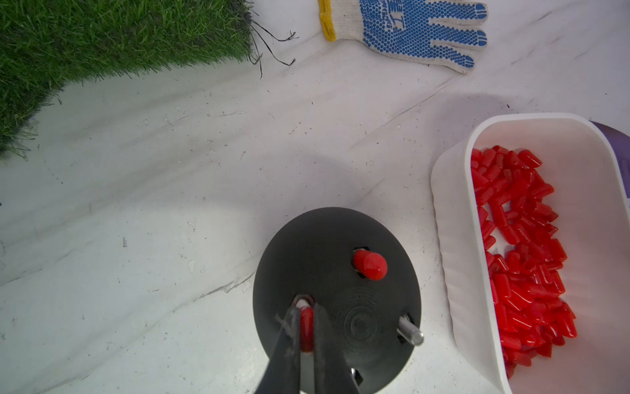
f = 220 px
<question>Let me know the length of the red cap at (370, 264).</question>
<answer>1.7cm.</answer>
